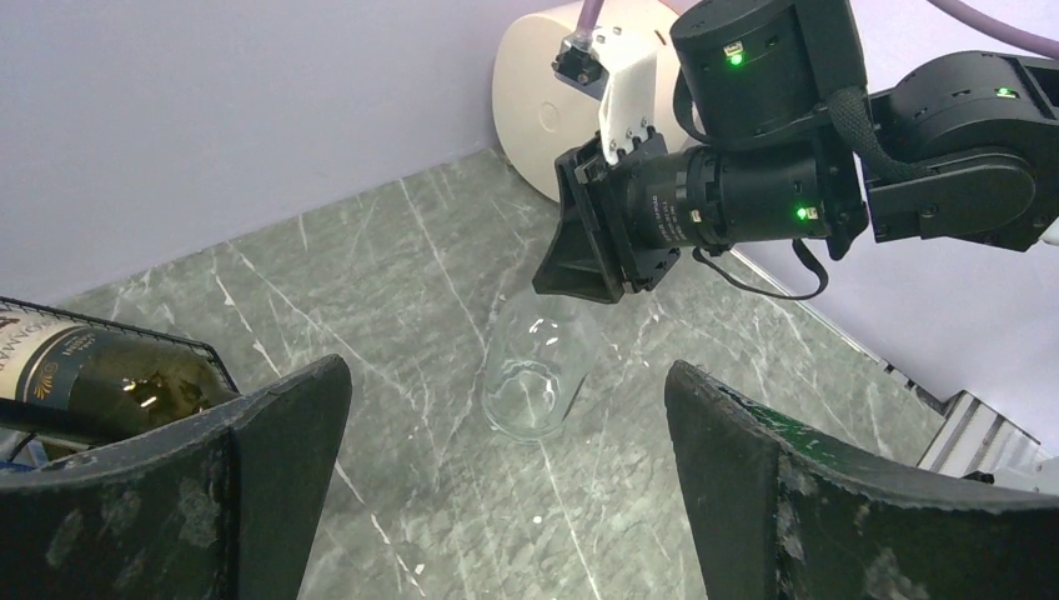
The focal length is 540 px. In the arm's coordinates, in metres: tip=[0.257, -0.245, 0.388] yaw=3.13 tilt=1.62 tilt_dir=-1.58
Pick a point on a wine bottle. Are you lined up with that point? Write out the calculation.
Wine bottle: pixel (100, 384)
Going straight down, the gripper lands: below the image
Gap right in the image ≈ -0.230 m
Gap up in the image ≈ 0.095 m
Image right, in the arm's axes = (cos(yaw), sin(yaw)) = (cos(3.13), sin(3.13)) = (-1.000, 0.012)
Image up, in the arm's axes = (-sin(yaw), cos(yaw)) = (-0.012, -1.000)
Move = gap right × image right + gap up × image up = -0.230 × (-1.000, 0.012) + 0.095 × (-0.012, -1.000) = (0.229, -0.098) m
New position = tip + move = (0.257, -0.245) + (0.229, -0.098) = (0.486, -0.343) m
Length of the move = √(0.229² + (-0.098)²) = 0.249 m
Lined up (within 0.02 m)? 0.249 ≥ 0.02, so no
